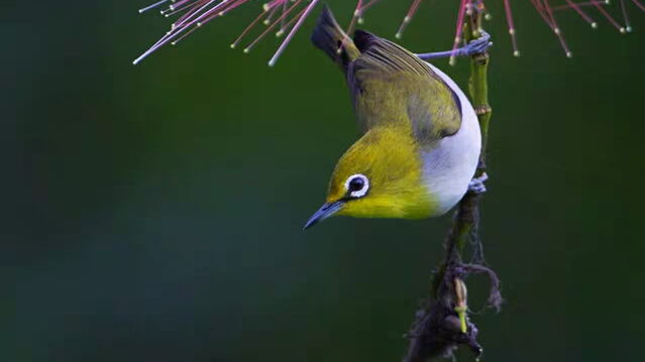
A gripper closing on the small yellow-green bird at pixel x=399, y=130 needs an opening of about 4.2 centimetres.
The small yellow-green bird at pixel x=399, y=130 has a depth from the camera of 51.5 centimetres.
